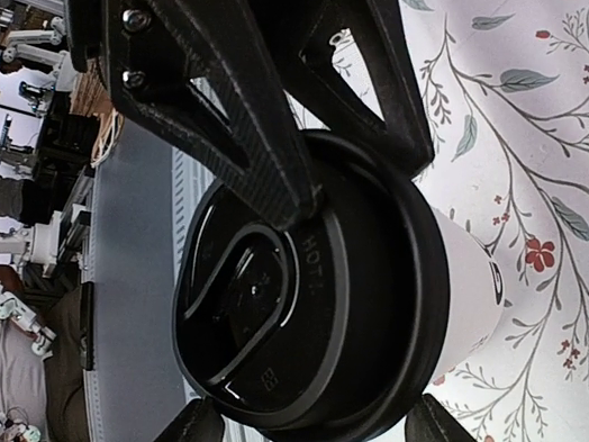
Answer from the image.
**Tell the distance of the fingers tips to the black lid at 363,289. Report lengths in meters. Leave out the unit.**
0.046

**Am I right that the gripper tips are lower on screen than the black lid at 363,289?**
yes

